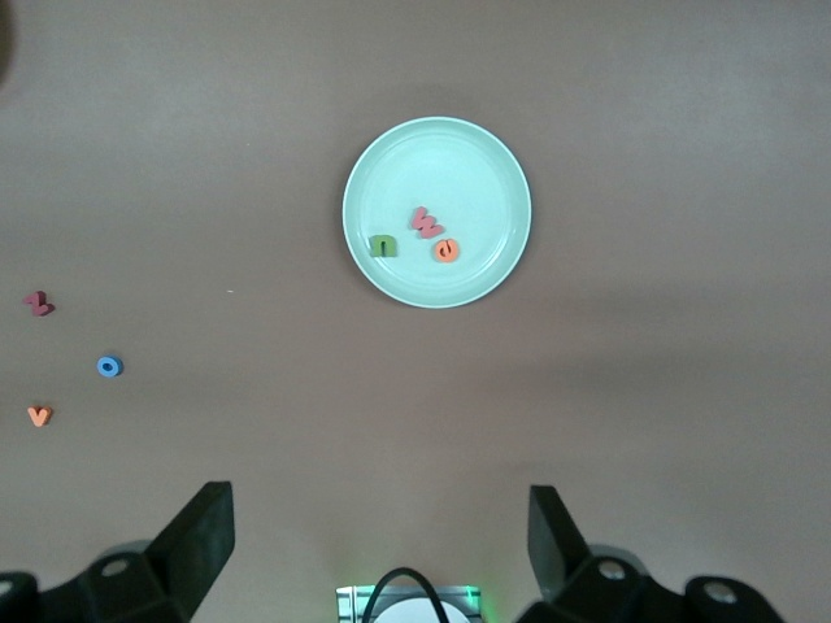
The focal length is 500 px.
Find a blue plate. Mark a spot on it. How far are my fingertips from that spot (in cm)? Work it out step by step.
Where the fingertips would meet: pixel (385, 496), depth ~ 16.4 cm
Blue plate: pixel (443, 169), depth ~ 53.4 cm
Ahead = object depth - fingertip depth = 53.4 - 16.4 = 37.0 cm
Right of the fingertips ~ 3.7 cm
Down from the fingertips ~ -21.3 cm
Straight-line distance = sqrt(ahead**2 + right**2 + down**2) = sqrt(37.0**2 + 3.7**2 + (-21.3)**2) = 42.9 cm
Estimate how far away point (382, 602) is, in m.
0.686
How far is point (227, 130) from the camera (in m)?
0.527
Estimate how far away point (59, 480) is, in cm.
63.9
